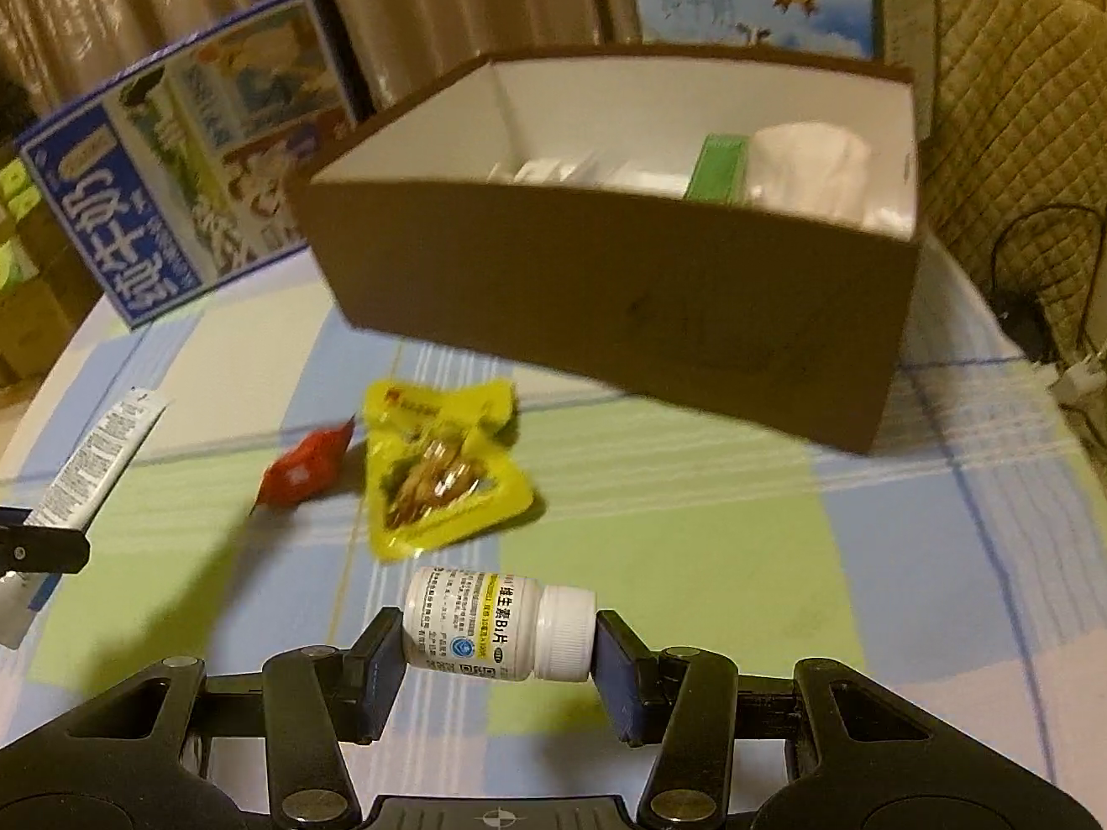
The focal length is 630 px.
Prompt: How wide is the red packet at pixel (302, 467) where the fingers would close on it? (Unit: metres) Leave out the unit.
Response: 0.031

Prompt: Let me know the depth of the red packet at pixel (302, 467). (Unit: metres) Leave out the unit.
Response: 0.317

Prompt: How far is the white pill bottle at pixel (478, 633) from me, looking through this camera? (Unit: metres) Leave out the unit.
Response: 0.133

Prompt: Which is the more distant of the yellow snack packet at pixel (442, 464) and the blue milk carton box at pixel (189, 161)?
Response: blue milk carton box

Prompt: In this picture, how far from the camera is the green packet at pixel (717, 165)? (Unit: metres) Leave out the unit.
Response: 0.348

